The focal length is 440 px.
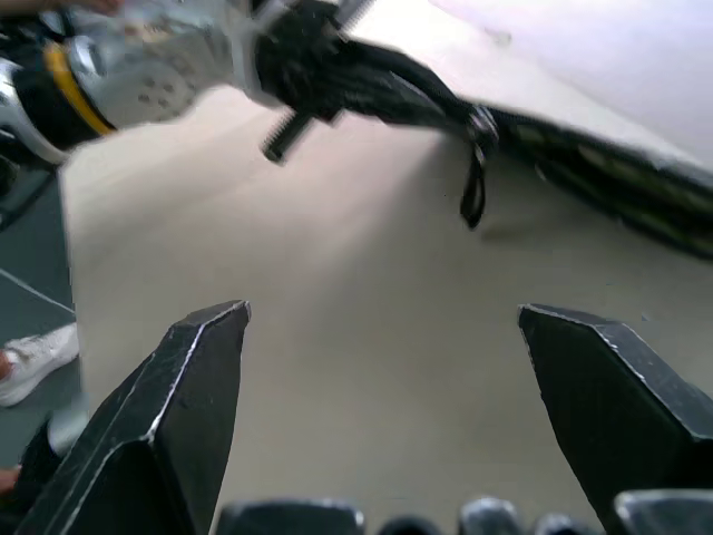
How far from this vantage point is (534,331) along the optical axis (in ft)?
0.318

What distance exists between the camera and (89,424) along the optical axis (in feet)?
0.199

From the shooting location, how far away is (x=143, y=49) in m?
0.263

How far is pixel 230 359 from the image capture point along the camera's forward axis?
88 mm

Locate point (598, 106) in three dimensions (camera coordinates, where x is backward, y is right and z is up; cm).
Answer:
(-30.6, 17.4, 11.4)

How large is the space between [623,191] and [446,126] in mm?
89

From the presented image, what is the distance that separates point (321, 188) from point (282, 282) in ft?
0.257

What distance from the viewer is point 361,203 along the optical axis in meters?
0.298

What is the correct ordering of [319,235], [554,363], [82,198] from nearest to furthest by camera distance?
[554,363] → [319,235] → [82,198]

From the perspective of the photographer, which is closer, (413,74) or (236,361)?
(236,361)

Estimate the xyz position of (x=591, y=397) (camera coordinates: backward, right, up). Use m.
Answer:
(-0.075, 0.041, -0.022)

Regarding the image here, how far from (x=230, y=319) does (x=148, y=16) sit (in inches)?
10.07

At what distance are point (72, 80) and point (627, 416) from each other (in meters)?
0.318

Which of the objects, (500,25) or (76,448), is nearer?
(76,448)

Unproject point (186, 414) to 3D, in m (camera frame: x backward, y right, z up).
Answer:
(-0.065, -0.025, -0.022)

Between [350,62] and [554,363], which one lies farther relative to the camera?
[350,62]

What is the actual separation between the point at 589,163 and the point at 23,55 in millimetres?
332

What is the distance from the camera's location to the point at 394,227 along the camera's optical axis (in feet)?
0.918

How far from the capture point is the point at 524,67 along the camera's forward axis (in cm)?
34.7

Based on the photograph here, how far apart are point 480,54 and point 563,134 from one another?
19.9 centimetres

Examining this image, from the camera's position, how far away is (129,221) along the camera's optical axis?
0.350 metres

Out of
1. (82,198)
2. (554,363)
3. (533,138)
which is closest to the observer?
(554,363)

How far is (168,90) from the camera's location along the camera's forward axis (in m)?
0.277
